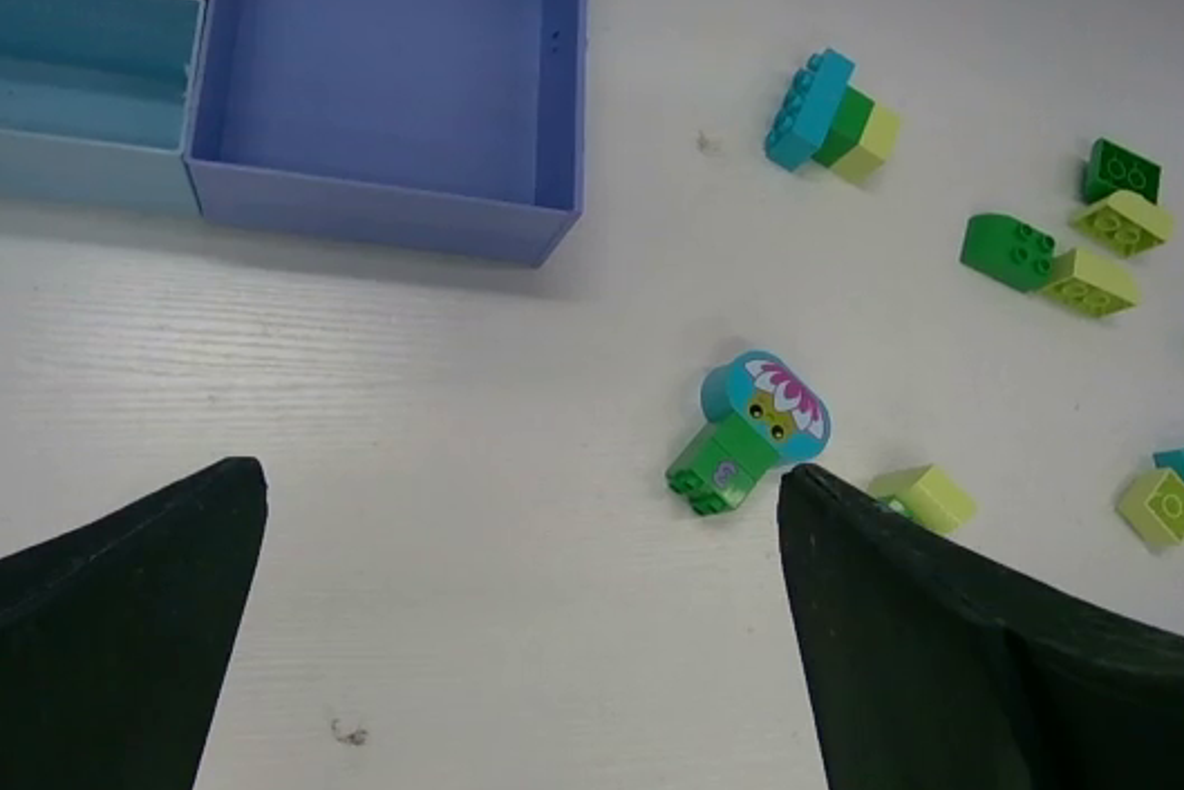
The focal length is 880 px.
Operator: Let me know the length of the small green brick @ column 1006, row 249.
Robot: 2.1 inches
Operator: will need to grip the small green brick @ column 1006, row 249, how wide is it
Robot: 1.4 inches
